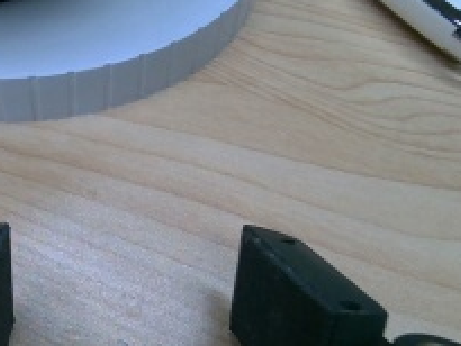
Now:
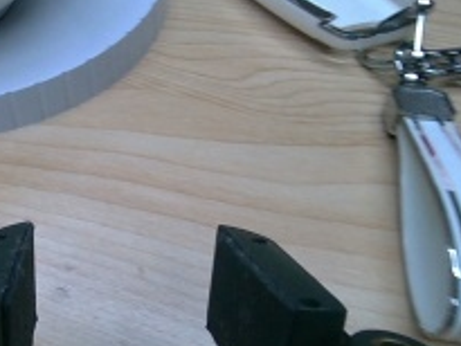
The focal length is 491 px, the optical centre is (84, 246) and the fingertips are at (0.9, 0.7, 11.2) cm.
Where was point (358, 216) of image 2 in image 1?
out of view
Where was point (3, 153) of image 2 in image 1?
[53, 148]
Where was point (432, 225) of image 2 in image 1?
out of view
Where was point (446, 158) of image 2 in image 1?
out of view
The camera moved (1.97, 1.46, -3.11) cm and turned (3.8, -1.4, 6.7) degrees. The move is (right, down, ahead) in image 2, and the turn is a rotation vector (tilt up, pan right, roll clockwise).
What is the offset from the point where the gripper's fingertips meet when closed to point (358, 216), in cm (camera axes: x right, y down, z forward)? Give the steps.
Same point in image 1: out of view, so can't triangulate
Depth: about 14.0 cm
Right of the camera = (x - centre x) * depth / focal length = (358 - 84) * 14.0 / 491 = 7.8 cm
Down from the camera = (y - centre y) * depth / focal length = (216 - 246) * 14.0 / 491 = -0.9 cm
Offset = (right, down, depth) - fingertips = (7.8, -0.9, 14.0) - (0.9, 0.7, 11.2) = (6.9, -1.6, 2.8) cm
Between the fingers? no
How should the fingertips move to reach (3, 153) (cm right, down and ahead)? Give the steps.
Same point in image 1: (53, 148)
Lens distortion: small
Corrected for the turn = (53, 148) rotated by (-3.8, 1.4, -6.7) degrees = (56, 185)
Disparity in x = 56 - 3 = 53 px
Pixels from centre = 56 - 84 = -28 px
Depth = (focal length * move right - pixels from centre * move ahead) / disparity = (491 * 1.97 - (-28) * (-3.11)) / 53 = (967.27 - 87.08) / 53 = 880.19 / 53 = 16.6 cm
Right of the camera = (x - centre x) * depth / focal length = (3 - 84) * 16.6 / 491 = -2.7 cm
Down from the camera = (y - centre y) * depth / focal length = (153 - 246) * 16.6 / 491 = -3.1 cm
Offset = (right, down, depth) - fingertips = (-2.7, -3.1, 16.6) - (0.9, 0.7, 11.2) = (-3.6, -3.8, 5.4) cm
Between the fingers? no
